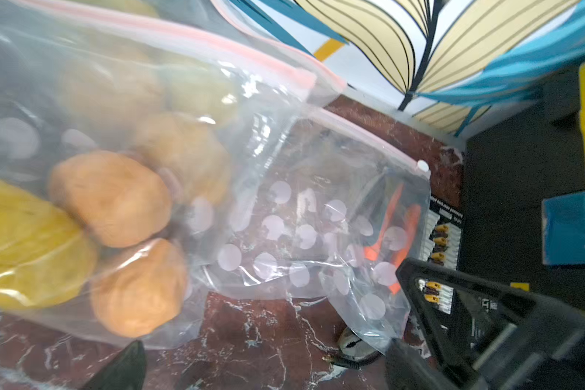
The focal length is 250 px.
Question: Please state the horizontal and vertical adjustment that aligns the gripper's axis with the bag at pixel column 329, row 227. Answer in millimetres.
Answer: Right 75 millimeters, down 61 millimeters.

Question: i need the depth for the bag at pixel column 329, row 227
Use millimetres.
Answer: ~290 millimeters.

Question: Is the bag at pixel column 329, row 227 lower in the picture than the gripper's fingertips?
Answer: No.

